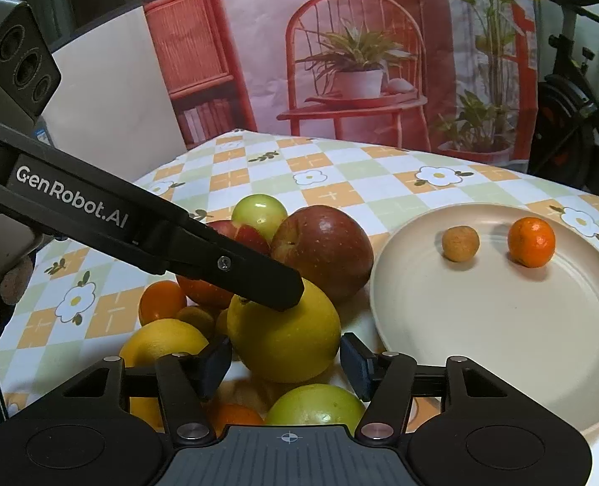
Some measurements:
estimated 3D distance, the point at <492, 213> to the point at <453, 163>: 6.6 inches
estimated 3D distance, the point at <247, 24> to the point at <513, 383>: 34.5 inches
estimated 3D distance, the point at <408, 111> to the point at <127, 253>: 37.8 inches
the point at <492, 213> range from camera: 8.8 inches
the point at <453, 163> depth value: 14.4 inches
